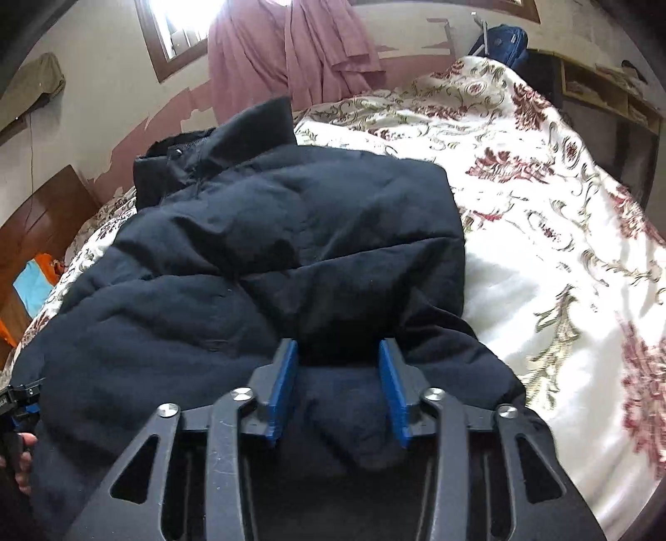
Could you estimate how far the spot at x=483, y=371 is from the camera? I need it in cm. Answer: 9.5
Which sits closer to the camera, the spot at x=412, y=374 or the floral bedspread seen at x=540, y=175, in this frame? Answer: spot at x=412, y=374
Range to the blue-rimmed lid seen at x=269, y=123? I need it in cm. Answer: Not in frame
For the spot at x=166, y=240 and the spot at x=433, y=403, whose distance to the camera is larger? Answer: spot at x=166, y=240
